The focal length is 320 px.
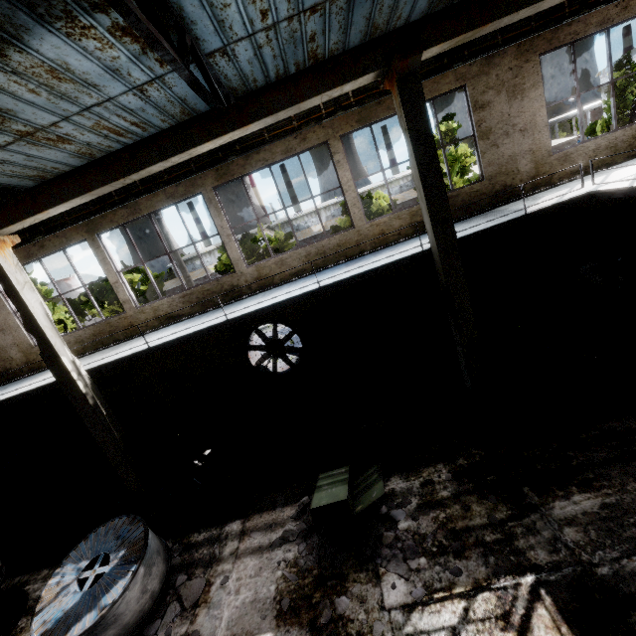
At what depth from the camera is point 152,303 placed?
10.8 metres

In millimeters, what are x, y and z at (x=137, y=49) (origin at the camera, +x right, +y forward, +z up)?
(-3359, 5922, 5006)

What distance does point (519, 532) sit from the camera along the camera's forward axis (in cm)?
506

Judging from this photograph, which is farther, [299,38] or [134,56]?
[299,38]

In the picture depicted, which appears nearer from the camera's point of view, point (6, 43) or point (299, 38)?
point (6, 43)

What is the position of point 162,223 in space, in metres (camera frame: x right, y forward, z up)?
(-7.04, 14.40, 4.30)

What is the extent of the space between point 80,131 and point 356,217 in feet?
24.5

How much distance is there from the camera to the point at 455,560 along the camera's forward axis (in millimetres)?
5000

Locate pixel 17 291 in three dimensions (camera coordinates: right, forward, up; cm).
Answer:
(-712, 754, 62)

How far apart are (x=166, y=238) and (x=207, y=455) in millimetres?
9808

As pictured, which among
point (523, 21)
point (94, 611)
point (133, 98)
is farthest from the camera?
point (523, 21)

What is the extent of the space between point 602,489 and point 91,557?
30.8 ft

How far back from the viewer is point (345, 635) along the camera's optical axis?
15.1ft

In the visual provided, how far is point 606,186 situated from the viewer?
7.15m

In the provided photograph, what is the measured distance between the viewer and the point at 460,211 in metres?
9.82

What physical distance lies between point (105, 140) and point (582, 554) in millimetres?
13261

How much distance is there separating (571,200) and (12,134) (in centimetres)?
1268

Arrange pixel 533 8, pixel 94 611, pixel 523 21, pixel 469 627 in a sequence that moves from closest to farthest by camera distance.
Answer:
pixel 469 627, pixel 94 611, pixel 533 8, pixel 523 21

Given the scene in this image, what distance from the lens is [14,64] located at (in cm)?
526

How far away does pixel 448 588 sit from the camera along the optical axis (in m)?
4.70

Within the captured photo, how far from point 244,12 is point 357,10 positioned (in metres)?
2.80

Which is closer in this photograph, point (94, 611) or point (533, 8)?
point (94, 611)

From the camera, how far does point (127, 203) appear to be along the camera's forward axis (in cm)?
981
